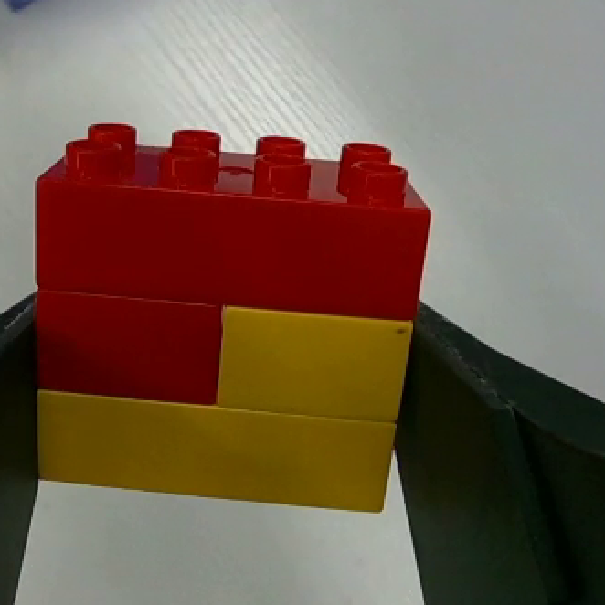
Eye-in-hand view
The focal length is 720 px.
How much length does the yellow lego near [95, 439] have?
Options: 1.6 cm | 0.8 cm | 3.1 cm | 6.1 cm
6.1 cm
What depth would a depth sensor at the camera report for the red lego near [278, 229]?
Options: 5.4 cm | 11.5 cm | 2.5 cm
11.5 cm
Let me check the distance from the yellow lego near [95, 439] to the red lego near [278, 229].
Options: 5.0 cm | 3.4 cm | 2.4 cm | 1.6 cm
5.0 cm
